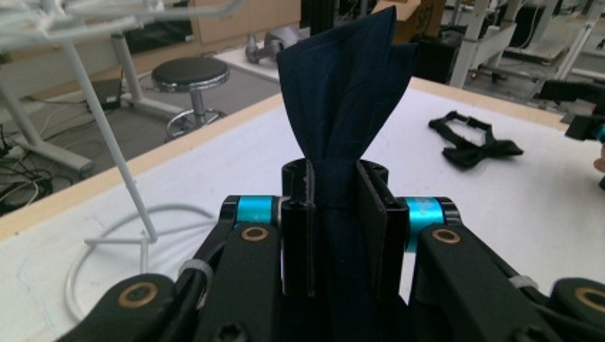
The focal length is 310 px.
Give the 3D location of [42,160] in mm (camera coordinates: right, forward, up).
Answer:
(-1247, 1469, 50)

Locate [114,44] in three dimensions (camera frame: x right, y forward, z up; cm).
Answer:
(-100.6, 164.5, 67.5)

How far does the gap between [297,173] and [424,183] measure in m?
0.319

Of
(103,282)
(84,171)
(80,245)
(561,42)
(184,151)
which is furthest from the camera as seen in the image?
(561,42)

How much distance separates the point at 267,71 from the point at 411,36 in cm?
105.4

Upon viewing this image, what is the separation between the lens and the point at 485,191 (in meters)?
0.357

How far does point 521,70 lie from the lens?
2.466m

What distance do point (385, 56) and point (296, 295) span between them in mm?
70

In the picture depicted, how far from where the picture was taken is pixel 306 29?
11.491 ft

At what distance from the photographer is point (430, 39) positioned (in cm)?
204.0

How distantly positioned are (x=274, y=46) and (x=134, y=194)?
2334 mm

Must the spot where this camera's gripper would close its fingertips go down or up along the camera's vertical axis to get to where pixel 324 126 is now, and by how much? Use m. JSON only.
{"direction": "up", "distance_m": 0.021}

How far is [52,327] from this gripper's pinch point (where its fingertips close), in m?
0.255

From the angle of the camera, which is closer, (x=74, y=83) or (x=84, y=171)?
(x=84, y=171)

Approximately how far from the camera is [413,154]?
416 mm

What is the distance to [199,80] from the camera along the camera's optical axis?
1.216 m

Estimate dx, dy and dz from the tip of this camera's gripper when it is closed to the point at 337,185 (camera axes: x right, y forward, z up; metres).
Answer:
(0.000, -0.026, 0.003)

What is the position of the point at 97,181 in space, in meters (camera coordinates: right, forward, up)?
(-0.260, 0.390, -0.014)

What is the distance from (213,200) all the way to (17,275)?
6.91 inches

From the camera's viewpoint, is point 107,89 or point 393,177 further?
point 107,89

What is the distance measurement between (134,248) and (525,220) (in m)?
0.392

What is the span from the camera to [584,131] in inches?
11.24

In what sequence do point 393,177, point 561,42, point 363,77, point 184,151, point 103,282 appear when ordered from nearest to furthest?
point 363,77
point 103,282
point 393,177
point 184,151
point 561,42

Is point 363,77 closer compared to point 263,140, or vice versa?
point 363,77

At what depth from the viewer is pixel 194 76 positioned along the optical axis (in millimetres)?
1244

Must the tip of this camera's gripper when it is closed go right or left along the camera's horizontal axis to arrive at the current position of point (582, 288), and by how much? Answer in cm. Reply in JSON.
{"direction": "right", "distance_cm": 3.8}

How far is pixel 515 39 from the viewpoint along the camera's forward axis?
8.975 feet
